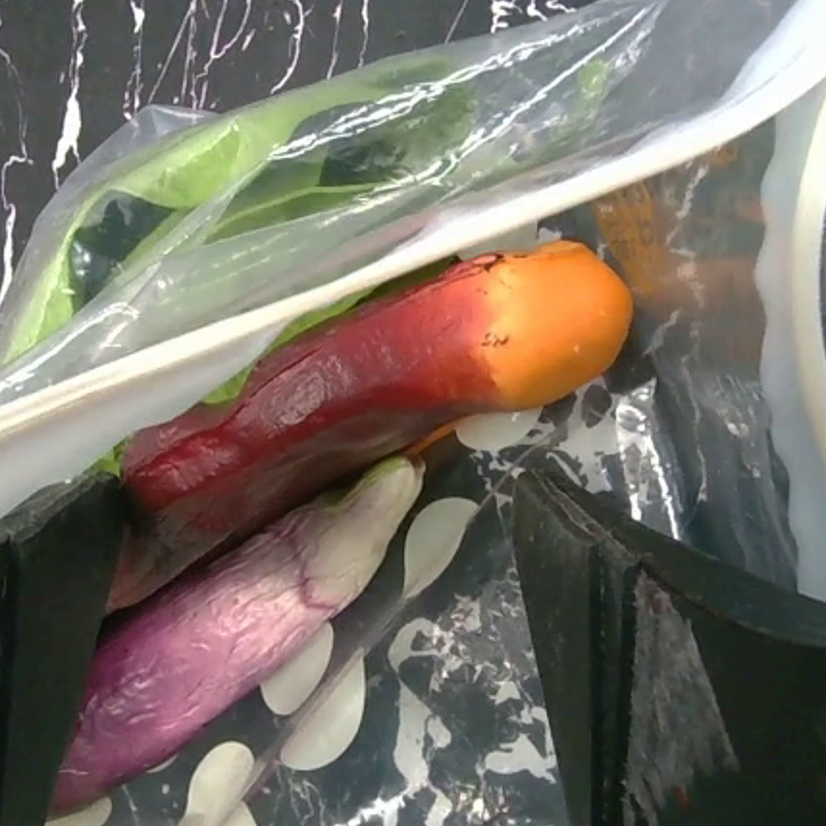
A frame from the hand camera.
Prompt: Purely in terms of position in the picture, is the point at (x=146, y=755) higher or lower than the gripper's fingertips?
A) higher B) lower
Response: B) lower

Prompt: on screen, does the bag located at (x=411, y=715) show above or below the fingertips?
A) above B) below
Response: B) below

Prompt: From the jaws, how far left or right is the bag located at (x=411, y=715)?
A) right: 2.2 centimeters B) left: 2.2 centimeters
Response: A) right: 2.2 centimeters

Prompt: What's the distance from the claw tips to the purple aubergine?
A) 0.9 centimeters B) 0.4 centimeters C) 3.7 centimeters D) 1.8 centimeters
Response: C) 3.7 centimeters

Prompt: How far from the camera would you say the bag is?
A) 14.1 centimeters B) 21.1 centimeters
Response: B) 21.1 centimeters

